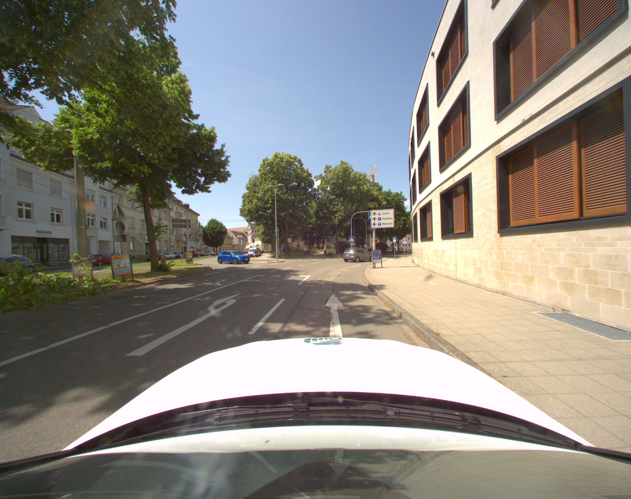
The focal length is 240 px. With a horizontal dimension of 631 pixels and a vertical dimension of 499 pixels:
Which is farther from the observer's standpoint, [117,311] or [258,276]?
[258,276]

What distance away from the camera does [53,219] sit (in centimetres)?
2849

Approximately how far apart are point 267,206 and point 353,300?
100 feet

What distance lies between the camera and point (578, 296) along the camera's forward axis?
14.0 ft

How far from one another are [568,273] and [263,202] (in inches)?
1385

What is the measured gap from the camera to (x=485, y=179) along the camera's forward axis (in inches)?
273

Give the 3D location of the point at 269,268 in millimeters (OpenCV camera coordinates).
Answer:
(-4061, 1636, 19030)

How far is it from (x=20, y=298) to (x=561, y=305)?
13.1 m

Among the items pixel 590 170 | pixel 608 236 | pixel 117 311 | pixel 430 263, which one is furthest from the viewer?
pixel 430 263

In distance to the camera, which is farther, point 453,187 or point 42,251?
point 42,251

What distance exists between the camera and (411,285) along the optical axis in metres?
8.59

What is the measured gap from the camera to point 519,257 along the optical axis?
18.6 feet

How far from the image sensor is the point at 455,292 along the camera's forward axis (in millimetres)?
6852

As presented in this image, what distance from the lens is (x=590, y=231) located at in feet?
13.1

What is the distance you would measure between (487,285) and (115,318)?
9.91 meters

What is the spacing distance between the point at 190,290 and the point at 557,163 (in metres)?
11.3

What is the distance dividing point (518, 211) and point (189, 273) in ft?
51.4

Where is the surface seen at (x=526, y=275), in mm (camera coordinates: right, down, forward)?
(4794, 630, 5474)

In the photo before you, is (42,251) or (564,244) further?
(42,251)

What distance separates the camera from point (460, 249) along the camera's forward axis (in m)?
8.83

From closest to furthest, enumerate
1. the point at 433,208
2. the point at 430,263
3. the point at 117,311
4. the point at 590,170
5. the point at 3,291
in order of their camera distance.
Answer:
the point at 590,170 → the point at 117,311 → the point at 3,291 → the point at 433,208 → the point at 430,263

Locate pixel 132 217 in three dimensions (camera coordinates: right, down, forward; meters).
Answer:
(-33.92, -5.42, 42.73)

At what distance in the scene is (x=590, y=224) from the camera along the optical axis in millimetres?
3964
